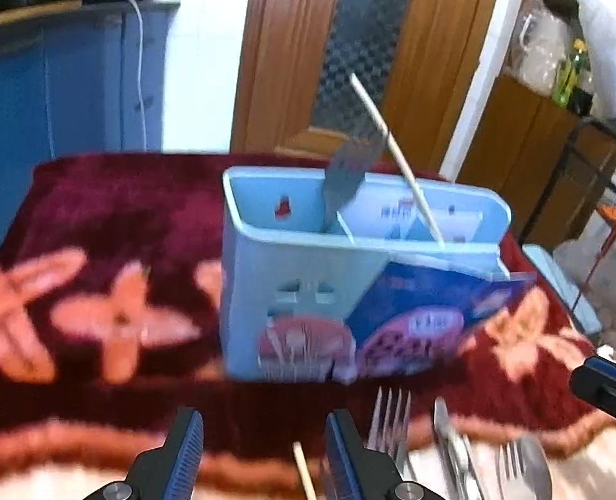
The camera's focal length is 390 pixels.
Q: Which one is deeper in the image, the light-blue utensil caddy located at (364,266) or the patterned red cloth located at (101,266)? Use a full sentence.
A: Seen from the camera, of the patterned red cloth located at (101,266) and the light-blue utensil caddy located at (364,266) the further one is the patterned red cloth.
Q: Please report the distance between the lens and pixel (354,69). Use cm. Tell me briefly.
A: The distance between the lens and pixel (354,69) is 133.9 centimetres.
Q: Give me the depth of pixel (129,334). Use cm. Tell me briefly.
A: The distance between the lens and pixel (129,334) is 23.7 centimetres.
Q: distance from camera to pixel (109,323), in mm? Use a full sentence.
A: Seen from the camera, pixel (109,323) lies at a depth of 234 millimetres.
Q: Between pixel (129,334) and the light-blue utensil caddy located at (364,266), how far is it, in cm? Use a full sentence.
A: The real-world distance between the light-blue utensil caddy located at (364,266) and pixel (129,334) is approximately 16.7 centimetres.
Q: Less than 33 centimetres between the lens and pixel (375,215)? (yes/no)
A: Yes.
